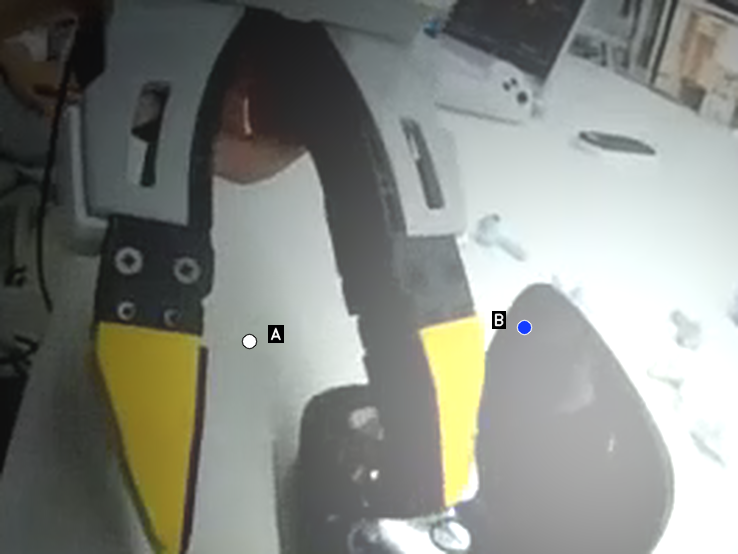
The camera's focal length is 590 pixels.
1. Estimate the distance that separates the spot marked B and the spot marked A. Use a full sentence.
Between the spot marked B and the spot marked A, the distance is 4.2 inches.
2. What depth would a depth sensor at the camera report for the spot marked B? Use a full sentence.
In this image, the depth of the spot marked B is roughly 6.6 inches.
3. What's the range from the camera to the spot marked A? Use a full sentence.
The scene depth at the spot marked A is 8.7 inches.
